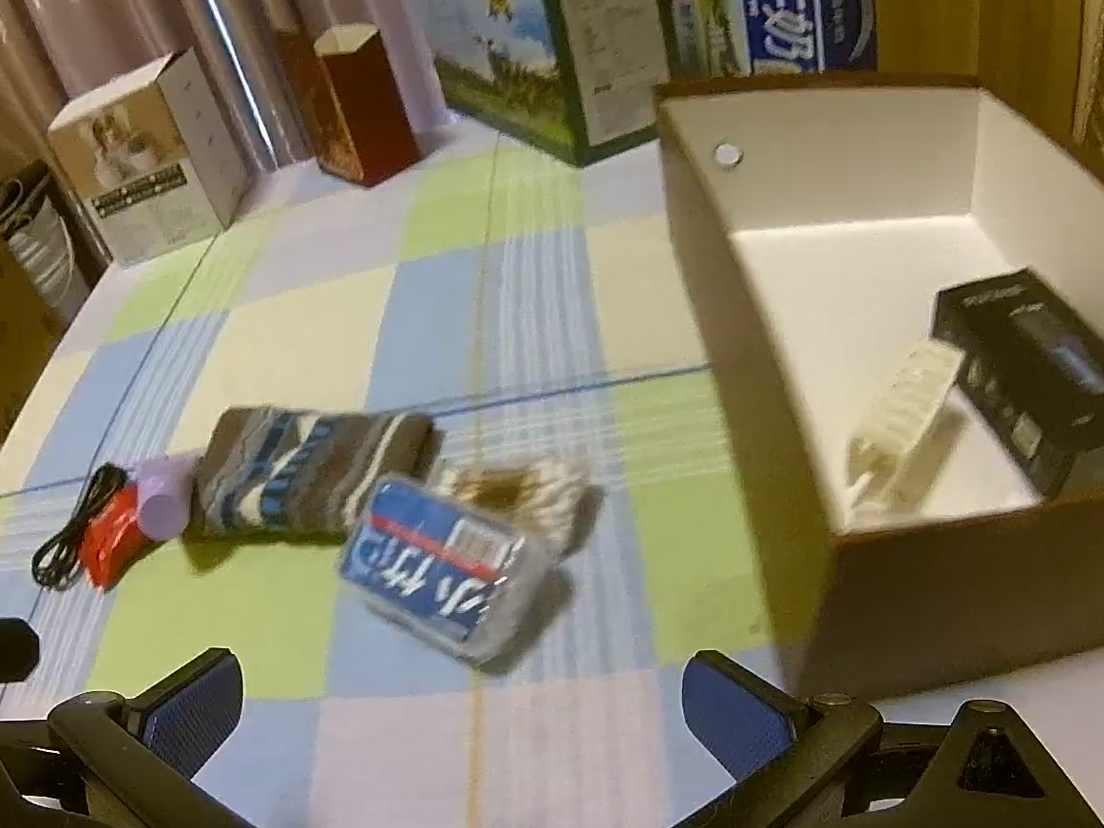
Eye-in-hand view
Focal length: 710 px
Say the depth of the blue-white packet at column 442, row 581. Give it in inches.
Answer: about 11.2 in
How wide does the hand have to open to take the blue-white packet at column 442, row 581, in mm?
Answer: about 58 mm
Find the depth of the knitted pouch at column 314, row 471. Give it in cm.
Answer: about 36.2 cm
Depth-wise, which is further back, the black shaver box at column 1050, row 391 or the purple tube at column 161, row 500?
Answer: the purple tube
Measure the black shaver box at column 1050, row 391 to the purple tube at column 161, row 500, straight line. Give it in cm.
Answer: about 43.8 cm
